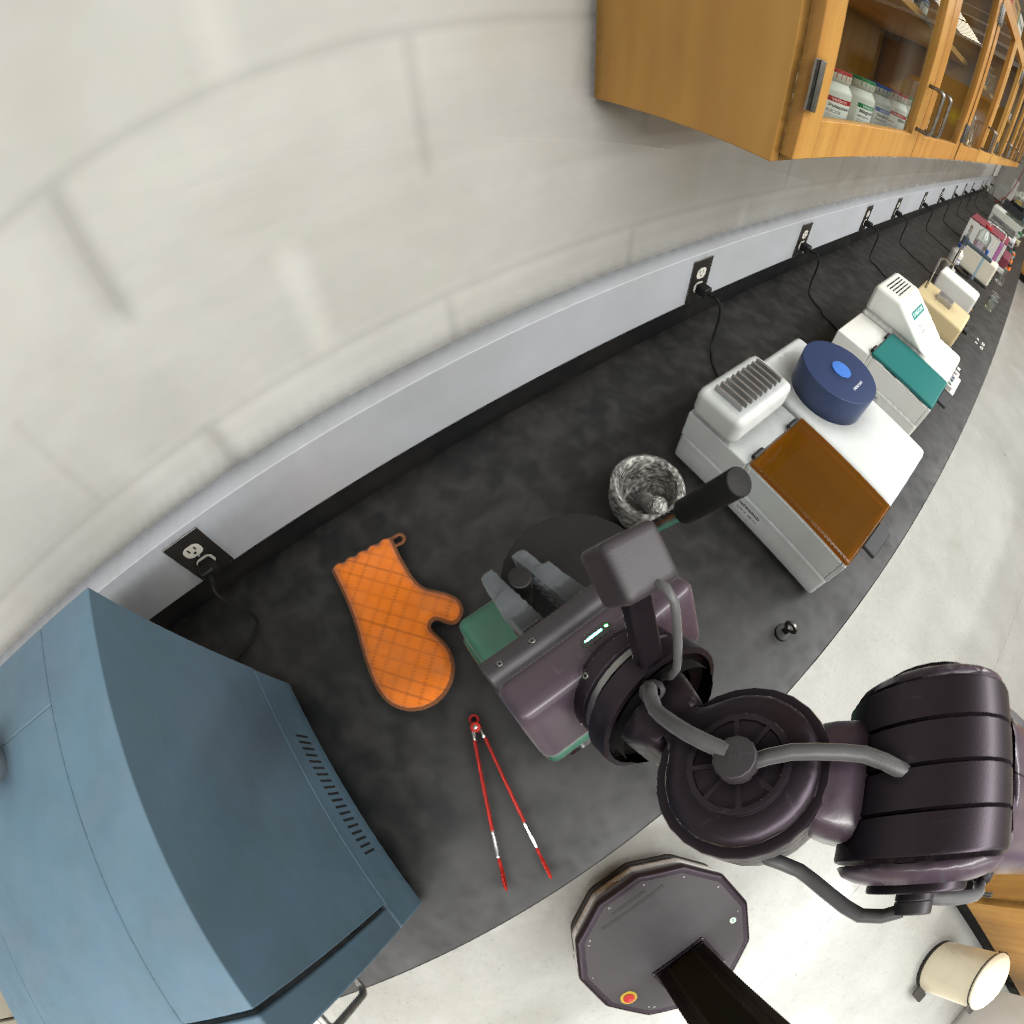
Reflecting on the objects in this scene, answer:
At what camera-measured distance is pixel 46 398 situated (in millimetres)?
366

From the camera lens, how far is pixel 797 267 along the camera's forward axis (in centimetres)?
127.5

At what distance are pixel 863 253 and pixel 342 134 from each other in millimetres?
2006

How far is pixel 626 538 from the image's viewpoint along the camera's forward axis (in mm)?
159

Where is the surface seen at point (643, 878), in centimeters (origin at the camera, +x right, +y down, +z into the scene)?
(36.1, 100.8, 100.7)

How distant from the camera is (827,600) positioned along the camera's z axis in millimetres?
741

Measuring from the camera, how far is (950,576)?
1.601 m

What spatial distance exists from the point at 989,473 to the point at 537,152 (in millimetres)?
3180

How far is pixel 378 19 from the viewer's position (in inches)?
11.69

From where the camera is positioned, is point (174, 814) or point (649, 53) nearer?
point (174, 814)

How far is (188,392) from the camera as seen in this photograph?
0.515 metres

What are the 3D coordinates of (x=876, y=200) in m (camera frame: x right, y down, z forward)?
(1.438, -1.229, 1.202)

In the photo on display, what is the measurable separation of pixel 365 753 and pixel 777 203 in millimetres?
1575

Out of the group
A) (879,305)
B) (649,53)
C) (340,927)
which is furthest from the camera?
(879,305)

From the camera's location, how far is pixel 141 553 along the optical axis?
585 millimetres

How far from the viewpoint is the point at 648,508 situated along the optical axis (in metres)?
0.700

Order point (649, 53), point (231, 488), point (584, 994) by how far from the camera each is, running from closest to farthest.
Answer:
point (649, 53)
point (231, 488)
point (584, 994)

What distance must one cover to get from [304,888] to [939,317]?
209.1cm

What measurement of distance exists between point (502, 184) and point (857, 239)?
1839mm

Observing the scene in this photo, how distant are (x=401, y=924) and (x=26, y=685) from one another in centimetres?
51.2

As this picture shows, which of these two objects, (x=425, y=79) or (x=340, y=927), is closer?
(x=340, y=927)

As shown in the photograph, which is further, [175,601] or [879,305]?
[879,305]

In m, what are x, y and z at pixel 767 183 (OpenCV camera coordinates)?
(0.641, -0.824, 0.877)
